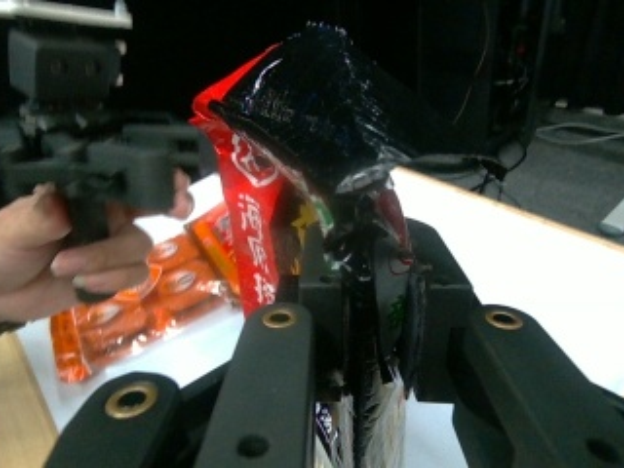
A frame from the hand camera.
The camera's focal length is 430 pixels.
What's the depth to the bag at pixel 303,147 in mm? Roughly 82 mm.
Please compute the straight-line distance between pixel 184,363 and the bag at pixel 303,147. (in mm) Best guess: 370 mm.
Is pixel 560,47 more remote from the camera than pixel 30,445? yes
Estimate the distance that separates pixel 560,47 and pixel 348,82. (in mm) Around 2291 mm.
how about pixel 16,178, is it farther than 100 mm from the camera yes
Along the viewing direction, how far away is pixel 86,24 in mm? 231 mm from the camera.
